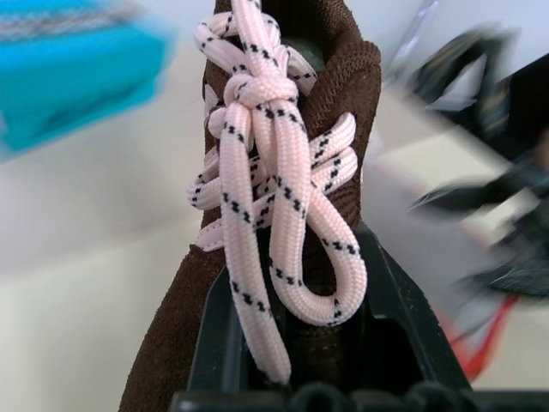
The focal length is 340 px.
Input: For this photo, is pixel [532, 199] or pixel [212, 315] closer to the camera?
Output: pixel [212, 315]
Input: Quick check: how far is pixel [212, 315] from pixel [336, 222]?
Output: approximately 2.8 centimetres
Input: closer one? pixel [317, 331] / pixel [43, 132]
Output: pixel [317, 331]
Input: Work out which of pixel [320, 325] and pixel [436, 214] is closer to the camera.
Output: pixel [320, 325]
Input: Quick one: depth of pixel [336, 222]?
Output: approximately 6.1 centimetres
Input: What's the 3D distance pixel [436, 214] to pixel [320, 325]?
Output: approximately 22.6 centimetres
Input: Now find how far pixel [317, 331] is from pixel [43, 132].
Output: approximately 37.6 centimetres
